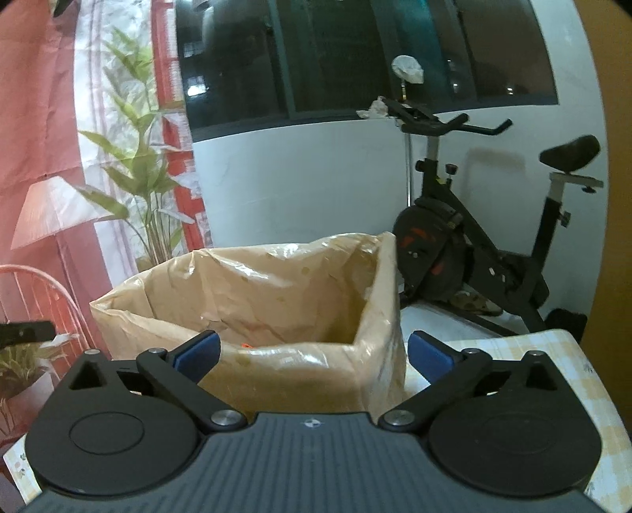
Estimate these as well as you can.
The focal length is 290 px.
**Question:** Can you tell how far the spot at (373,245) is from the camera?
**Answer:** Depth: 0.325 m.

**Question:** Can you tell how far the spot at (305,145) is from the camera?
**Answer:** Depth: 1.298 m.

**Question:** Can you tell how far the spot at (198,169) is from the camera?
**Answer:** Depth: 1.089 m.

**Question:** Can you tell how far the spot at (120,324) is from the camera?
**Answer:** Depth: 0.224 m.

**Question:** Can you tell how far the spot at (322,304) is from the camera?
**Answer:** Depth: 0.365 m.

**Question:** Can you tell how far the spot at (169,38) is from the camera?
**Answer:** Depth: 0.664 m.

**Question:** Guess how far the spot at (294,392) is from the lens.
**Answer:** Approximately 0.158 m.

